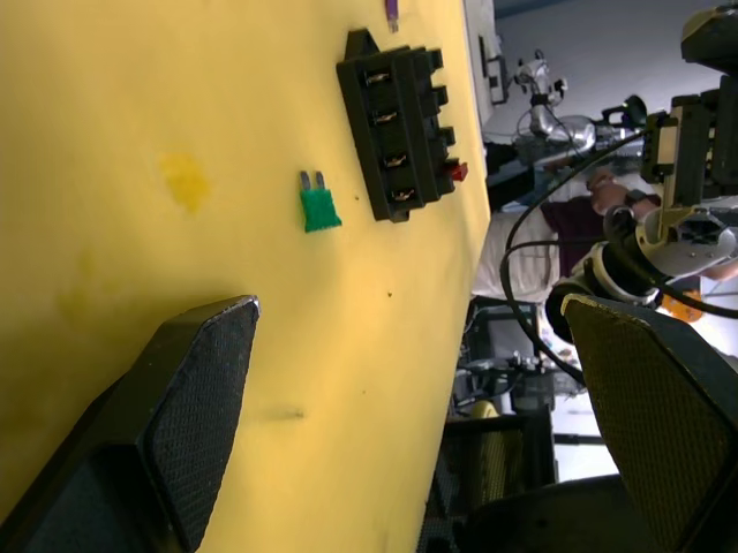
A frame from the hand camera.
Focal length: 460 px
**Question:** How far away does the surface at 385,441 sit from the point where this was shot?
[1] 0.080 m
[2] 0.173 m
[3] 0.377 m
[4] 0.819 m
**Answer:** 2

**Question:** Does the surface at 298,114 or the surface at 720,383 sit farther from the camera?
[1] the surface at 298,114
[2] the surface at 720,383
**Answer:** 1

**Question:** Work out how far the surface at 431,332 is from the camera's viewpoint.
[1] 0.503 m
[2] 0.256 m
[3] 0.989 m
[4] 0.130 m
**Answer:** 2

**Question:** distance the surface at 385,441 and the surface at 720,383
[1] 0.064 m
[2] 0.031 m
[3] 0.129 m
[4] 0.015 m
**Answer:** 3

